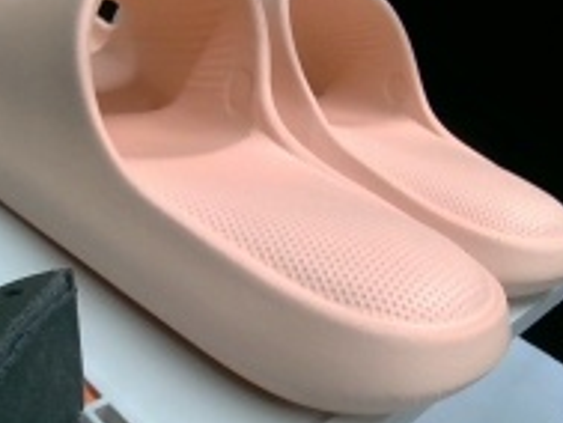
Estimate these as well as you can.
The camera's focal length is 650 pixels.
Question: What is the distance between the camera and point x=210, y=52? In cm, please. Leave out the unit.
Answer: 25.1

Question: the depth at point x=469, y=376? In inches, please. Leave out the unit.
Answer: 5.8

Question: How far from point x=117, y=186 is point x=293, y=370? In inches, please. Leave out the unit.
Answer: 2.6

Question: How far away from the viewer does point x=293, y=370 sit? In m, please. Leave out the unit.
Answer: 0.143

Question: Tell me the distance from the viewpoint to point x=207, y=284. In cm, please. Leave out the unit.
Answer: 15.2

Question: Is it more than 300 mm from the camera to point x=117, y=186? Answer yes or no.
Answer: No

